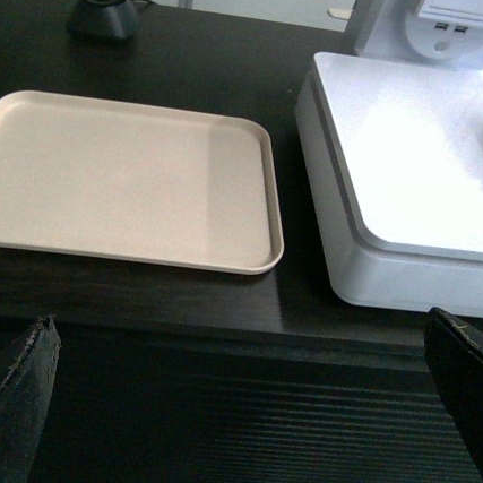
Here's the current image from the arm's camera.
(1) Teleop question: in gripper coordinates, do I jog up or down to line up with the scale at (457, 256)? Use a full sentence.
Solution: In the tool frame, pointing straight at the scale at (457, 256) requires the gripper to move down.
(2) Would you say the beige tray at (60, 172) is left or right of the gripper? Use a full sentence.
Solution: Compared with the jaws, the beige tray at (60, 172) is off to the left.
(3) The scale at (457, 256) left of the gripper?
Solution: No.
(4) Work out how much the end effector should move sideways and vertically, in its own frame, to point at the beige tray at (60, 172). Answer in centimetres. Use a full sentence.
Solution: The in-plane displacement from the gripper axis to the beige tray at (60, 172) amounts to 14 cm to the left and 11 cm down.
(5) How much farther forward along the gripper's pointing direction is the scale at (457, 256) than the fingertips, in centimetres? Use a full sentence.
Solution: Along where the gripper points, the separation between its tips and the scale at (457, 256) is 19 cm.
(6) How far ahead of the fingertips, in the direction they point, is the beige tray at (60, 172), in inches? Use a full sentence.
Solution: In the pointing direction, the distance still to close between the jaws and the beige tray at (60, 172) is 13 in.
